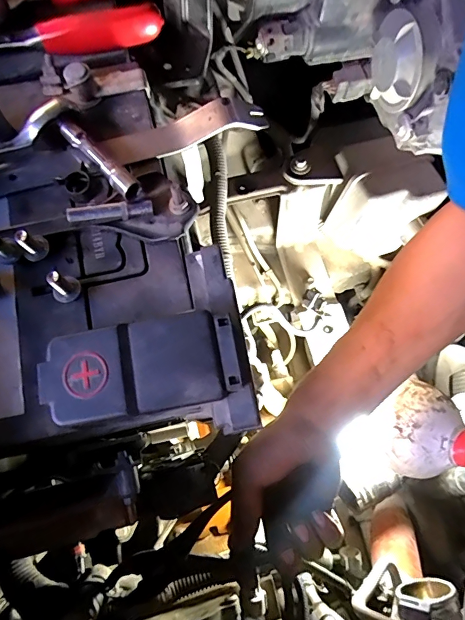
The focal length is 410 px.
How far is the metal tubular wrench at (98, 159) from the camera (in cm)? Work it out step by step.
Edge pixels: (61, 119), (136, 196)
Physical size across the view: about 6.8 cm
Size in pixels = sqrt((136 - 61)^2 + (196 - 119)^2) = 107 px
Depth = focal length * physical size / size in pixels = 410 * 6.8 / 107 = 26.1 cm
